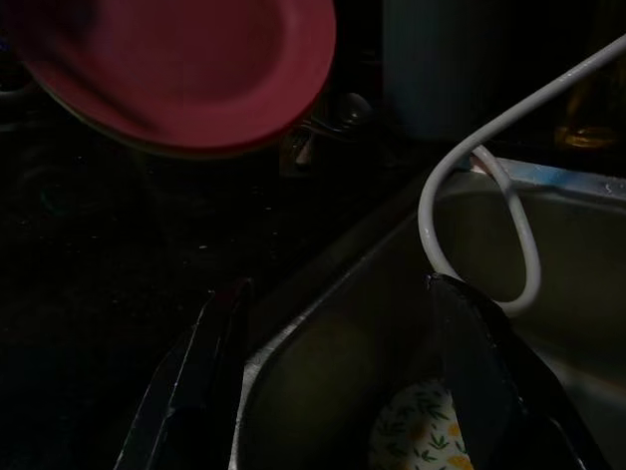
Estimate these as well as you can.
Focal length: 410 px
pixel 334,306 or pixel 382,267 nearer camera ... pixel 334,306
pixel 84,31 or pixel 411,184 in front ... pixel 84,31
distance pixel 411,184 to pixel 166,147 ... 8 inches
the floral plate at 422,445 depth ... 13 inches
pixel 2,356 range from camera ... 7 inches
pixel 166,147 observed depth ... 10 inches
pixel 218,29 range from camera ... 12 inches
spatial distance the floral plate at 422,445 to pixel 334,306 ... 7 inches
